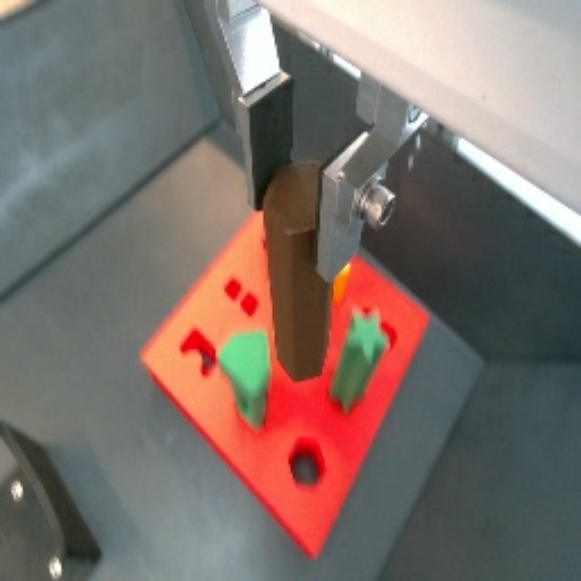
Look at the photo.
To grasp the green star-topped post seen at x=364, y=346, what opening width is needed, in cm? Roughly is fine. Just about 3 centimeters.
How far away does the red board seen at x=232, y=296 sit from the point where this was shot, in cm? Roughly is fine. About 43 centimeters from the camera.
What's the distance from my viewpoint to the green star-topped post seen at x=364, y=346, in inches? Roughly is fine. Roughly 11 inches from the viewpoint.
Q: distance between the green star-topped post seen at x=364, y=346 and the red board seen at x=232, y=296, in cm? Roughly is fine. Close to 20 centimeters.
